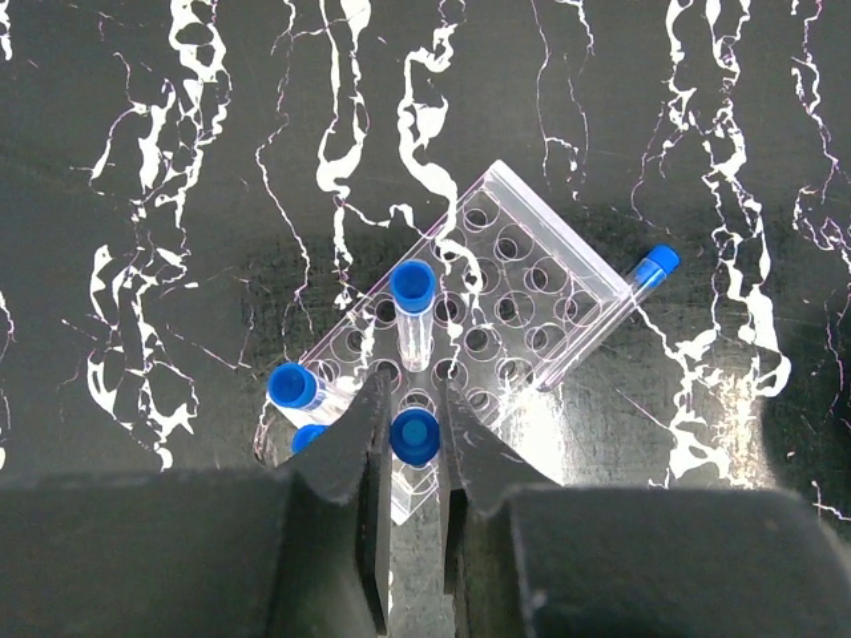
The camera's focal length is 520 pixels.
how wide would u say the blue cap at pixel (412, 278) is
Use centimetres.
Roughly 1.3 cm.
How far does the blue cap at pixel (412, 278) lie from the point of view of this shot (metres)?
Roughly 0.153 m.
